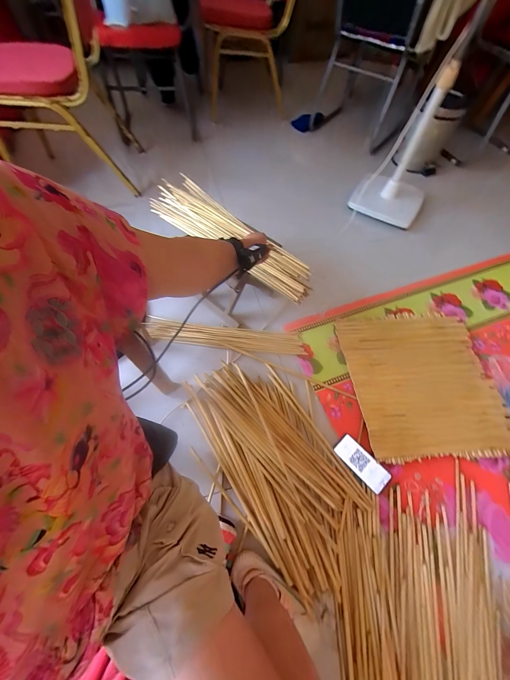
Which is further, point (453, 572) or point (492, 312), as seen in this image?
point (492, 312)

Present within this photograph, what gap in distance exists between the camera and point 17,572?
191 mm

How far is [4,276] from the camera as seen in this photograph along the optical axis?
0.147m

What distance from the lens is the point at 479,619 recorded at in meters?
0.591

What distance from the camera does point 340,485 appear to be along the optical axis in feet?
2.352

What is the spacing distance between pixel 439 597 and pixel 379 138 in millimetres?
2741

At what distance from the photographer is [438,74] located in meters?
0.907

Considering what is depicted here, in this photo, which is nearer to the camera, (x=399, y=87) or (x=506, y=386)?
(x=506, y=386)

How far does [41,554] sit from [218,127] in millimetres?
2003

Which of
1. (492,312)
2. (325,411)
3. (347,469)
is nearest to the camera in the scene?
(347,469)

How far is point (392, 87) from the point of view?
1301 millimetres

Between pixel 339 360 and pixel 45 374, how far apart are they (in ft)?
2.835

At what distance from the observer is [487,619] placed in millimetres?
590

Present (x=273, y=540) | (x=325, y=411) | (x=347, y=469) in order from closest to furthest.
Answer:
(x=273, y=540) → (x=347, y=469) → (x=325, y=411)

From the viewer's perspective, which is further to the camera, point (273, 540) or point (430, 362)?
point (430, 362)

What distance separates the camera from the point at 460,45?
0.855 meters

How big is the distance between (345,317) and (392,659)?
917mm

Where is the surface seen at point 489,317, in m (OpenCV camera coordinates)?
(0.949, -0.091, 1.026)

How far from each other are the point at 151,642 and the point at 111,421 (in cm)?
26.2

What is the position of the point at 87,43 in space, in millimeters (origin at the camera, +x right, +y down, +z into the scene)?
(-672, -1186, 1014)

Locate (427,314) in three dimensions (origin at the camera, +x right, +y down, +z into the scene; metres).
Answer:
(0.685, -0.101, 1.004)

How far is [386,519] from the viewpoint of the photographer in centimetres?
69.8

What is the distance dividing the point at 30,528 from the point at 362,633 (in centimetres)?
77.8
